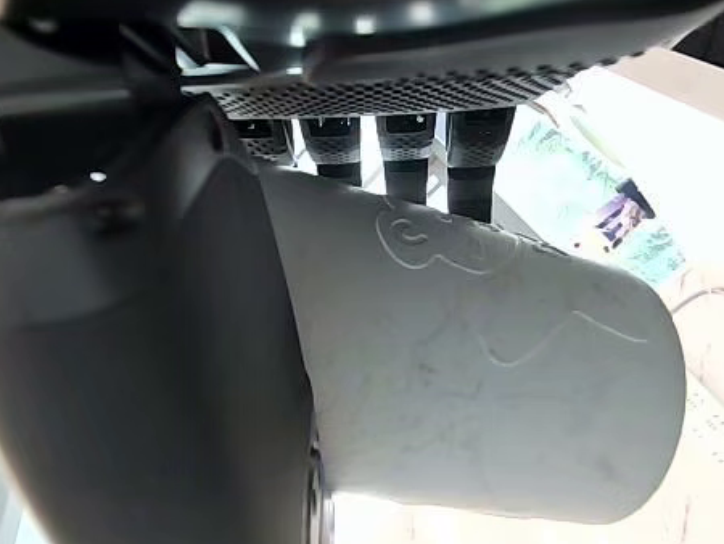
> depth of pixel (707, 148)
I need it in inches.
Somewhere near 18.5 inches.
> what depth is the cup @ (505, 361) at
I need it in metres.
Its depth is about 0.088 metres.
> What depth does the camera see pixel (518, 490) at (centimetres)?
Approximately 9.1 centimetres.
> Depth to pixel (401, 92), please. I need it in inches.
3.0 inches, roughly.
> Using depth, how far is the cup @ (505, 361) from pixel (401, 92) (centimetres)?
They're about 5.1 centimetres apart.
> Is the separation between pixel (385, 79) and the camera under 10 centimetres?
Yes.
